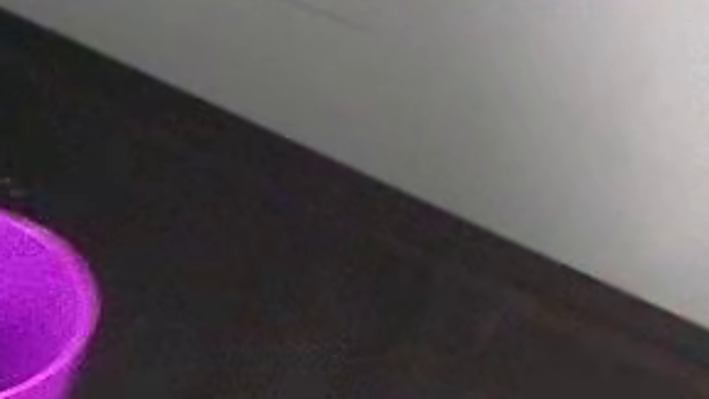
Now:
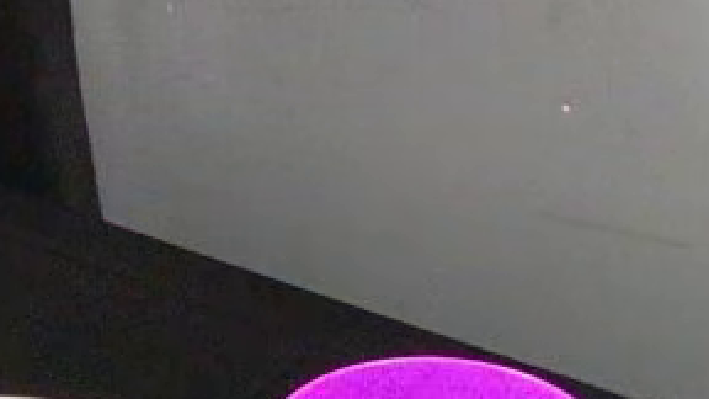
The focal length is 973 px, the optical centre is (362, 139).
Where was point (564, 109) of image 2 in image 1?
out of view
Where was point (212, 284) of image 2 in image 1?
out of view
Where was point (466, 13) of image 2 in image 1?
out of view
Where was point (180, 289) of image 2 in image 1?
out of view
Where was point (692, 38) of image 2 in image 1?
out of view
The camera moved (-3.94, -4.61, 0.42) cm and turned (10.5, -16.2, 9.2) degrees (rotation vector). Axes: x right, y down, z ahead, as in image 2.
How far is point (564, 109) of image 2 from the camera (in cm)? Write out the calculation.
Match in image 1: out of view, so can't triangulate
Depth ≈ 75.5 cm
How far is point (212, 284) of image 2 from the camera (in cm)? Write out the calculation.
Match in image 1: out of view, so can't triangulate
Depth ≈ 54.6 cm
